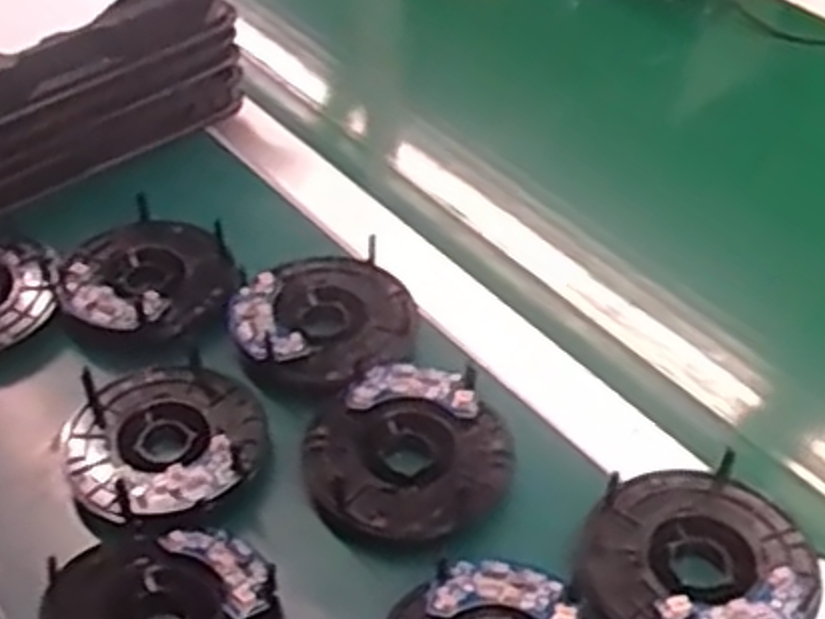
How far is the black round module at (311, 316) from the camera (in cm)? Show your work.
Edges: (243, 363), (409, 292)
Actual span ≈ 10.0 cm
Span in pixels = √((409 − 243)² + (363 − 292)²) = 181 px
Focal length ≈ 1120 px
Depth = focal length × actual span ÷ span in pixels = 1120 × 10.0 ÷ 181 = 61.9 cm
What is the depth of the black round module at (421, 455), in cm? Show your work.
Edges: (301, 455), (515, 455)
Actual span ≈ 10.7 cm
Span in pixels = 515 − 301 = 214 px
Depth = focal length × actual span ÷ span in pixels = 1120 × 10.7 ÷ 214 = 56.0 cm
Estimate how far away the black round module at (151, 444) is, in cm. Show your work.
Edges: (57, 444), (271, 445)
Actual span ≈ 10.8 cm
Span in pixels = √((271 − 57)² + (445 − 444)²) = 214 px
Depth = focal length × actual span ÷ span in pixels = 1120 × 10.8 ÷ 214 = 56.5 cm
